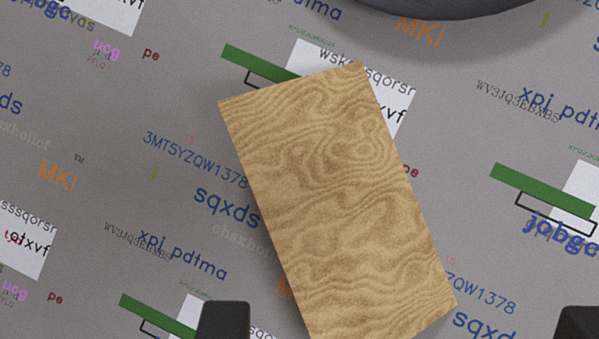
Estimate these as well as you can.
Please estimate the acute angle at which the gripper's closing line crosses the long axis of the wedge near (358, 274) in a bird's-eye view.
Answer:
67°
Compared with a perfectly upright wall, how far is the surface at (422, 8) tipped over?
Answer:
69°
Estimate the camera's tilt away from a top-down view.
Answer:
9°
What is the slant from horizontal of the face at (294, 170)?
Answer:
38°
